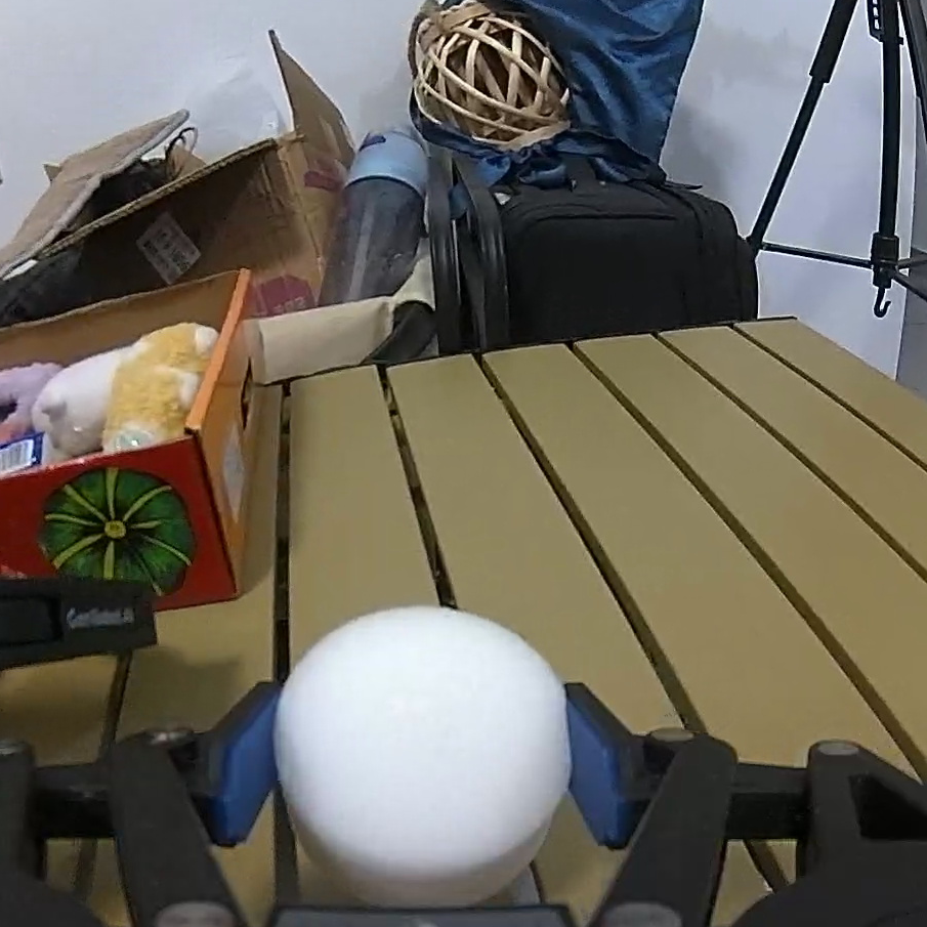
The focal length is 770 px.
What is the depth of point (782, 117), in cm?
92.6
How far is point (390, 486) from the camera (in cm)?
34.0
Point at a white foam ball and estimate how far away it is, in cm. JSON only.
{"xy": [419, 745], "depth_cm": 10.7}
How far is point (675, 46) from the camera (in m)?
0.693
